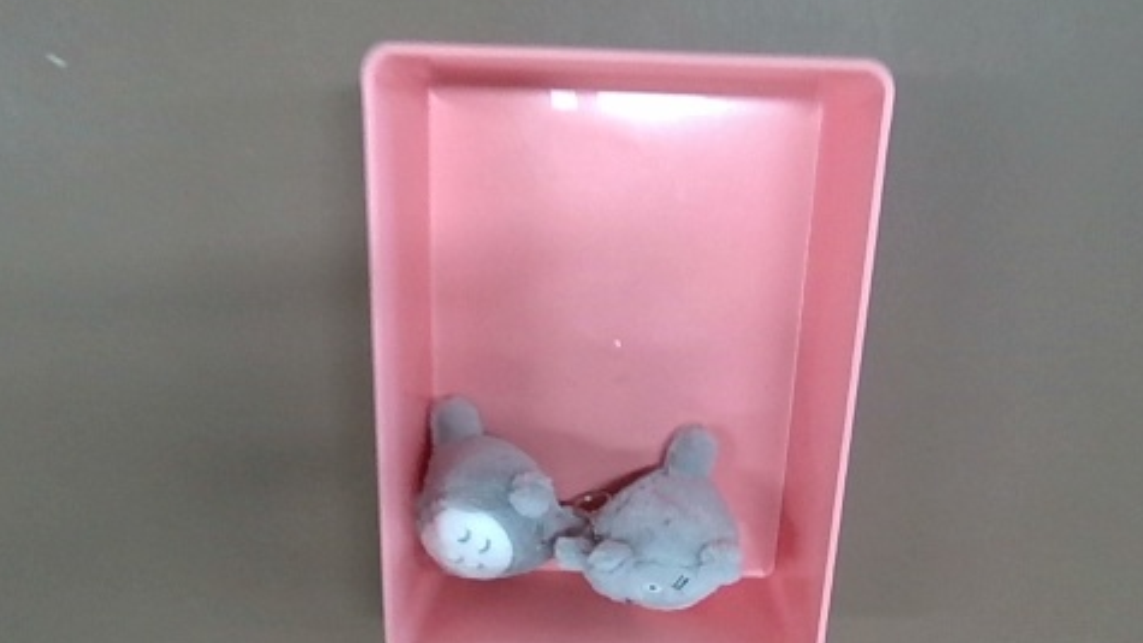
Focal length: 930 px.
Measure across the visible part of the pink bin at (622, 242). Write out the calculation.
Actual size ≈ 24.3 cm
Edges: (373, 352), (856, 370)
Size in pixels = √((856 - 373)² + (370 - 352)²) = 483 px
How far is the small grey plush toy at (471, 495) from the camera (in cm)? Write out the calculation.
Actual size ≈ 8.9 cm
Edges: (432, 450), (533, 566)
Size in pixels = √((533 - 432)² + (566 - 450)²) = 154 px
Distance from the camera = focal length × actual size / size in pixels = 930 × 8.9 / 154 = 53.7 cm
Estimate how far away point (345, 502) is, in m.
0.594
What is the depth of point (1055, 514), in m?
0.586
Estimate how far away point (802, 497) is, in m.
0.542
